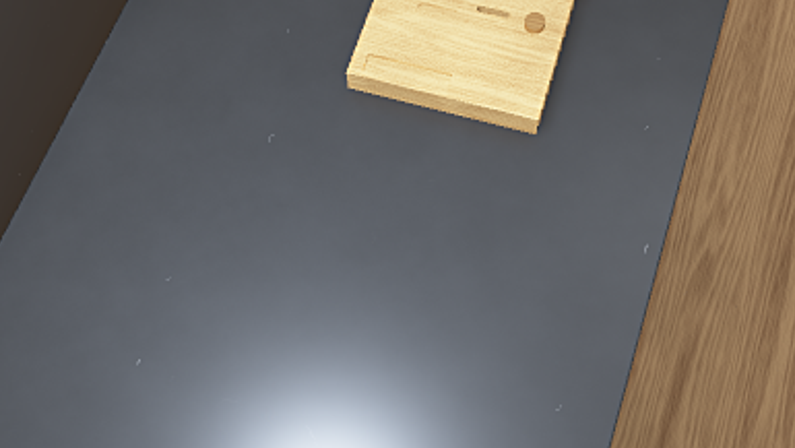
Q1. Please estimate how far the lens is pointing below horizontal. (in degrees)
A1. 66

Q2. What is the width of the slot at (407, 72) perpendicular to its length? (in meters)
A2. 0.021

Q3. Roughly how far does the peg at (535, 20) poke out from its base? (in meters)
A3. 0.008

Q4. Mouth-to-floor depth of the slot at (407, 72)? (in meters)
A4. 0.006

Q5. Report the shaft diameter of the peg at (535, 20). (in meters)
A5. 0.021

